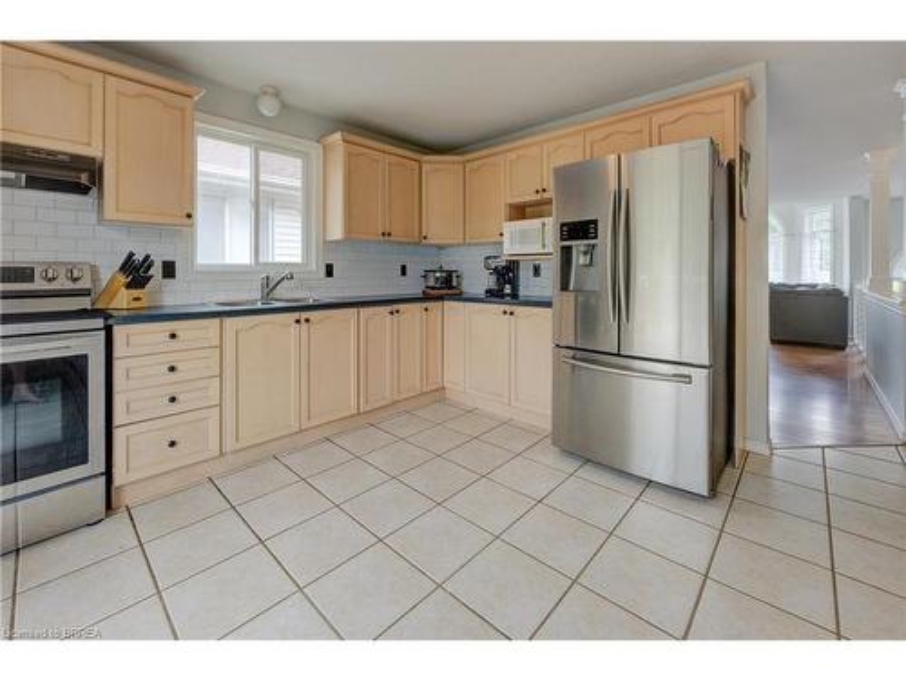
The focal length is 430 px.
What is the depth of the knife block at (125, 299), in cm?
239.1
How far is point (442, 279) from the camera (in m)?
4.082
